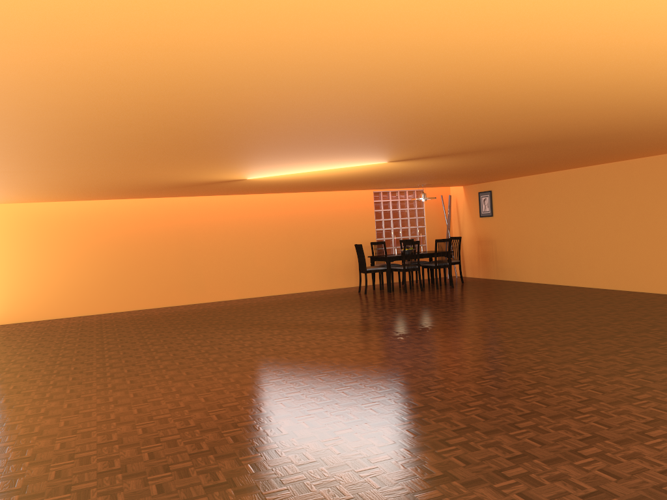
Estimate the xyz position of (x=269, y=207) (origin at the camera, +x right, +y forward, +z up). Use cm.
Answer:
(-108, 987, 73)

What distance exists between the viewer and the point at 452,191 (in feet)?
36.7

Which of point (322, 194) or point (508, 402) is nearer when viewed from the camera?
point (508, 402)

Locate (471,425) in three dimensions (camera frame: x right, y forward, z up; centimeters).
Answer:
(72, 301, -92)

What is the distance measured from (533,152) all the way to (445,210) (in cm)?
502

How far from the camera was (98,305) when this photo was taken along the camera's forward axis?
8.84 meters

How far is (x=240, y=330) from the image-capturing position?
21.3 feet

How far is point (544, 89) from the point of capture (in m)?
2.97

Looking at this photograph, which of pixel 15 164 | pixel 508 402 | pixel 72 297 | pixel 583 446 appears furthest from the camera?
pixel 72 297

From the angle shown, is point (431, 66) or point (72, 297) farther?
point (72, 297)

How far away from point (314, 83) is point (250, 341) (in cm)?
372

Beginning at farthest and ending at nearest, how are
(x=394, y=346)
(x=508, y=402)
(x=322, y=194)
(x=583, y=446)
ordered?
(x=322, y=194)
(x=394, y=346)
(x=508, y=402)
(x=583, y=446)

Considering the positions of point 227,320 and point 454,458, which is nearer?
point 454,458

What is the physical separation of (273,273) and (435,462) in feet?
24.6

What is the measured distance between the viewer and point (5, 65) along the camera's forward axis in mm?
2023

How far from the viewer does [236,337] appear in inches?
238

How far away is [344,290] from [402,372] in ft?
19.2

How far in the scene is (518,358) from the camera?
172 inches

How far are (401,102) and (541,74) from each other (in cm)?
72

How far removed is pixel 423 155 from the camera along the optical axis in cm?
550

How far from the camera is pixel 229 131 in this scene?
3.59 meters

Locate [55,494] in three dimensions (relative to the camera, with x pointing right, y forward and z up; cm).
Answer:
(-121, 250, -106)

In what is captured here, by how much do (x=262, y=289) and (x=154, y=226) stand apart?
205 cm
